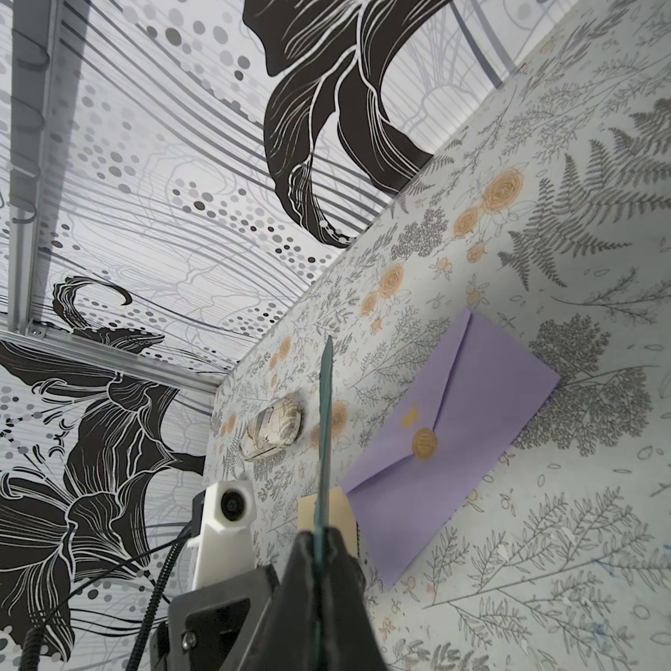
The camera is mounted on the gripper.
> Could you tell me how long the purple envelope near (481, 387) is in the real world (cm)?
22.3 cm
> Based on this photo, what's the distance between the purple envelope near (481, 387) and the gold seal near (425, 441) (cm)?
6.8 cm
